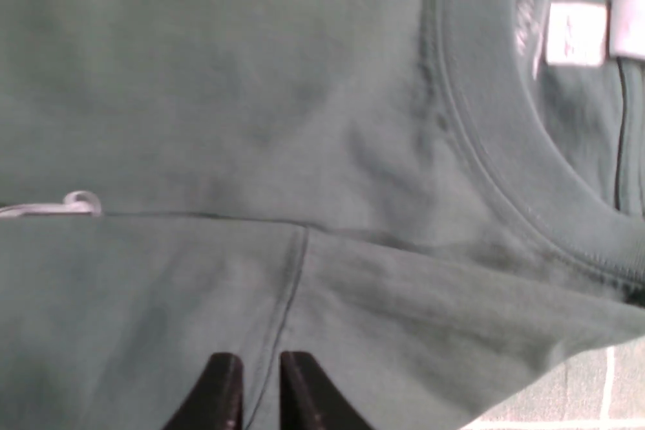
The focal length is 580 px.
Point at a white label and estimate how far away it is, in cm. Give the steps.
Position in the image: (577, 26)
Endpoints: (547, 32), (606, 35)
Size in the image = sqrt((606 - 547)^2 + (35 - 32)^2) = 59 px
Actual size ≈ 2.1 cm
Depth = focal length * actual size / size in the image = 580 * 2.1 / 59 = 20.6 cm
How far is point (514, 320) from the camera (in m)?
0.20
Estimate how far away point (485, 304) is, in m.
0.20
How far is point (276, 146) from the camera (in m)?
0.19
